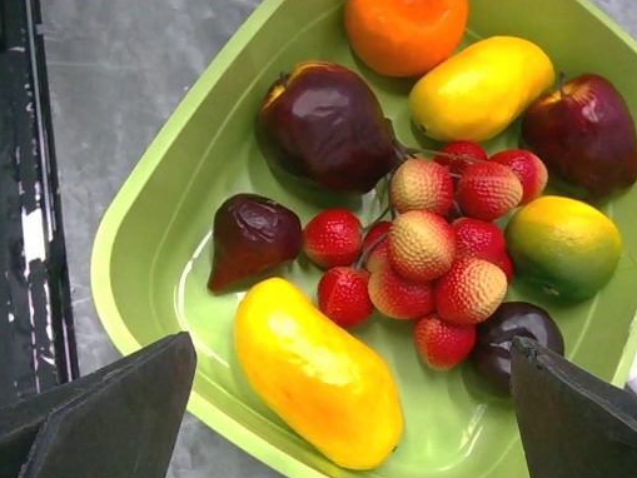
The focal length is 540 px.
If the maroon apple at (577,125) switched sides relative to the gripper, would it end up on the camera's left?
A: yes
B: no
A
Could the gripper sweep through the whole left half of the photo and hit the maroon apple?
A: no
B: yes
A
